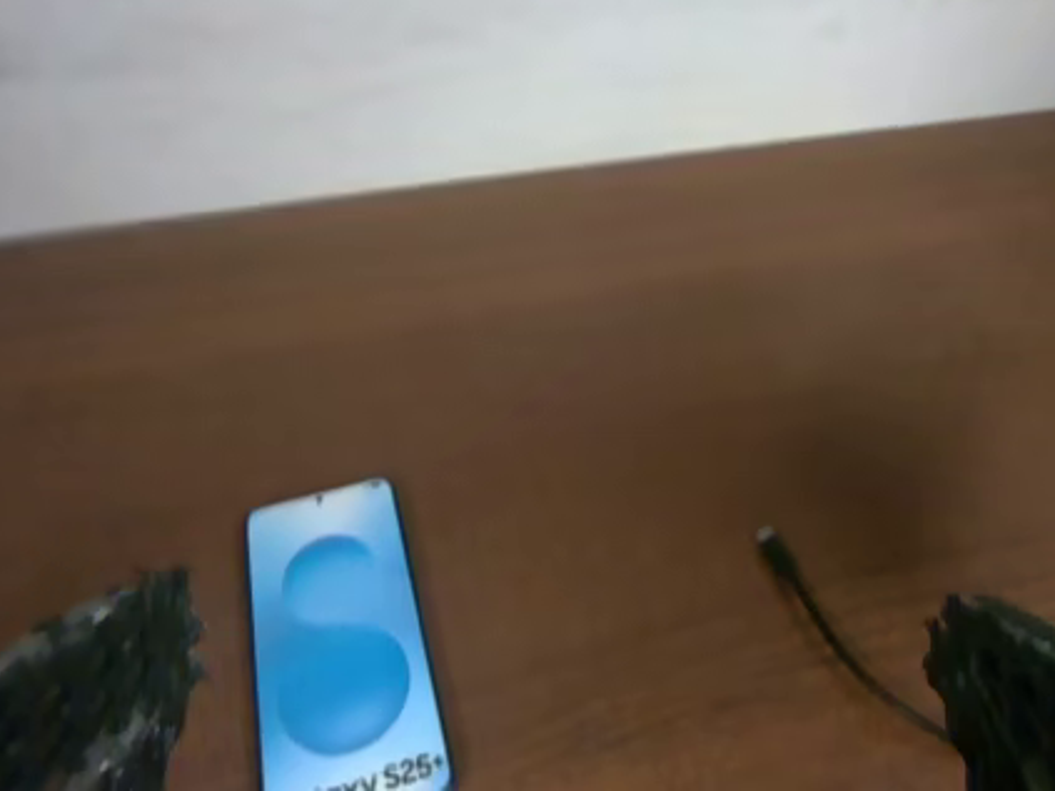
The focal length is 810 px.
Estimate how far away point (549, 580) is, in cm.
39.5
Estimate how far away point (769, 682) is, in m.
0.362
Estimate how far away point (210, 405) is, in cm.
46.6
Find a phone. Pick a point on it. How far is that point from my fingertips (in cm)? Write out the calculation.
Where the fingertips would meet: pixel (571, 630), depth ~ 9.5 cm
Phone: pixel (347, 707), depth ~ 34.3 cm
Ahead = object depth - fingertip depth = 34.3 - 9.5 = 24.8 cm
Right of the fingertips ~ -9.8 cm
Down from the fingertips ~ 12.1 cm
Straight-line distance = sqrt(ahead**2 + right**2 + down**2) = sqrt(24.8**2 + (-9.8)**2 + 12.1**2) = 29.3 cm
